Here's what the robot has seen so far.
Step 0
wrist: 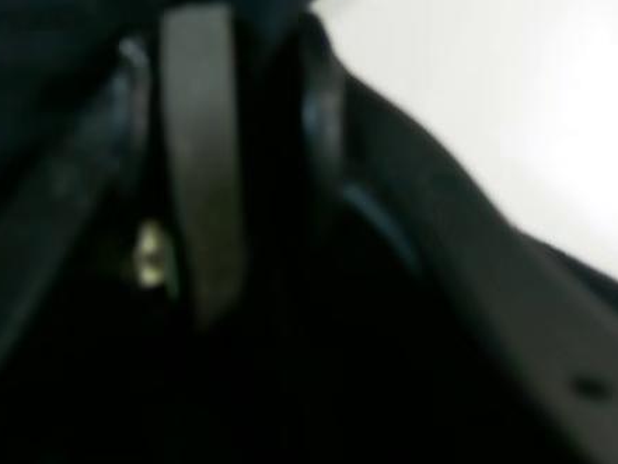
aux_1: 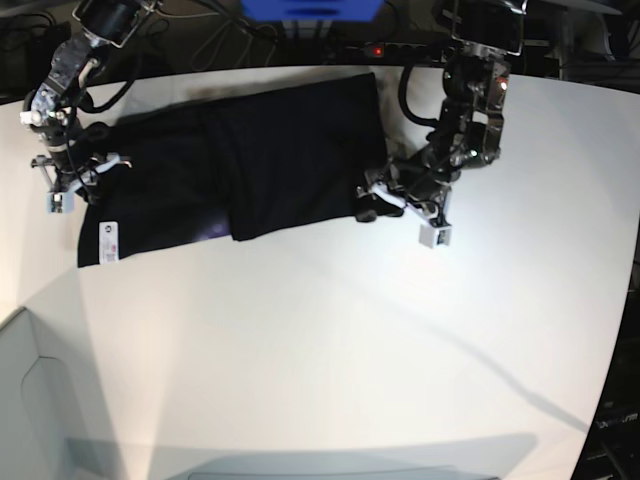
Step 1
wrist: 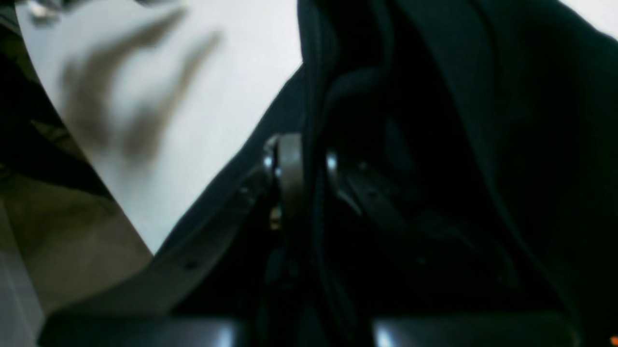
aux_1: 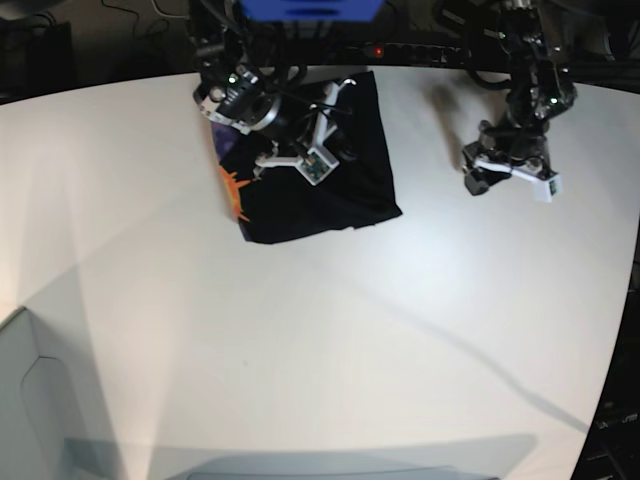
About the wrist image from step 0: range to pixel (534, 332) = 7 cm
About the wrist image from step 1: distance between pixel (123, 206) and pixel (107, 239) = 140 cm
